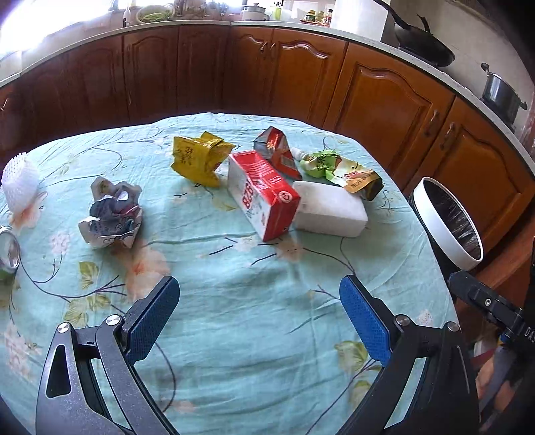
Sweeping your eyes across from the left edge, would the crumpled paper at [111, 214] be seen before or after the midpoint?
before
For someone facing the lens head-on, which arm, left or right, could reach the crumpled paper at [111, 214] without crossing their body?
right
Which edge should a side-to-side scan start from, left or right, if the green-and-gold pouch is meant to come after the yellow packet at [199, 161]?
left
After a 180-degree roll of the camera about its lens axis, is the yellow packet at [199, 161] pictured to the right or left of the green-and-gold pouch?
right
